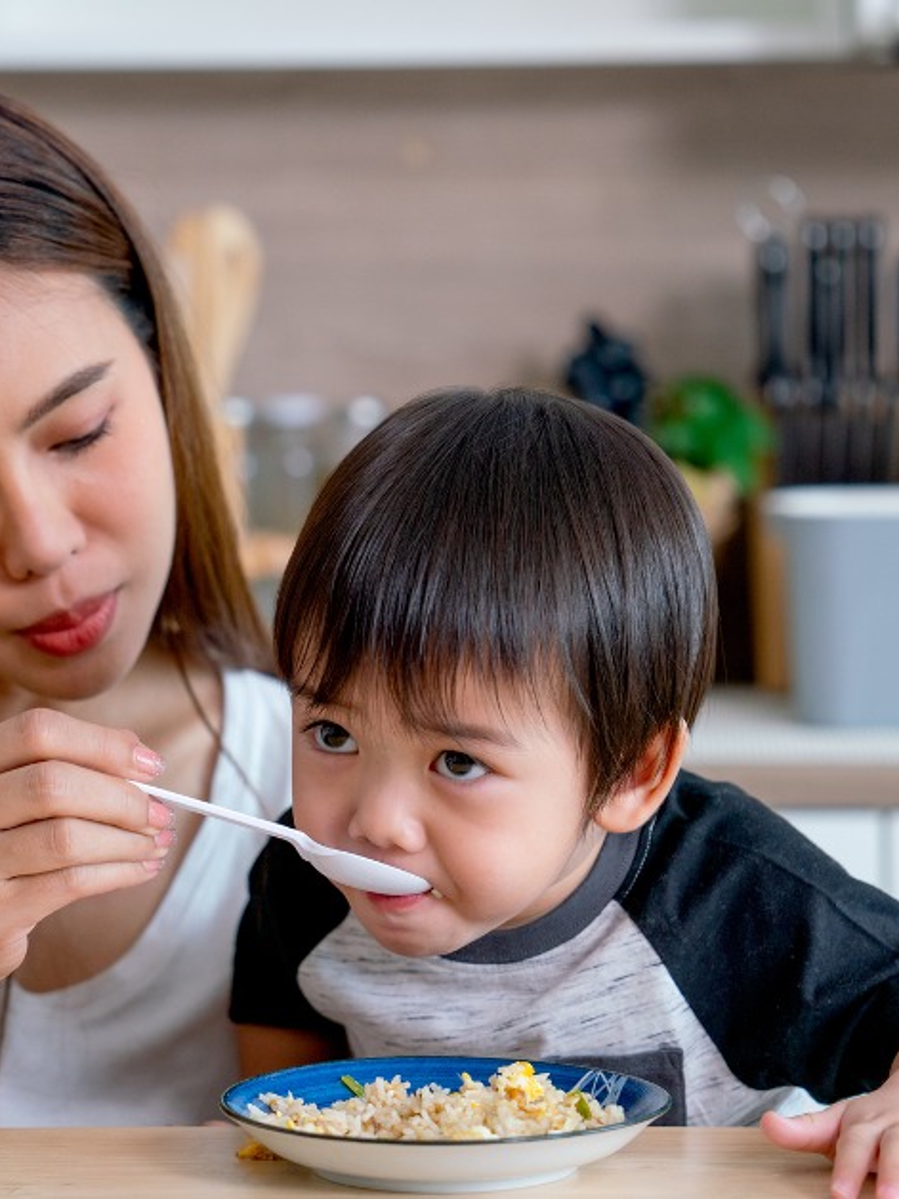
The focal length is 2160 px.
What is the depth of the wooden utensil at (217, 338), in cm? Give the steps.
Edges: (166, 238), (240, 505)
Actual size: about 29.5 cm
Apparent size = sqrt((240 - 166)^2 + (505 - 238)^2) = 277 px
Distance from the camera = focal length * actual size / apparent size = 2160 * 29.5 / 277 = 230.0 cm
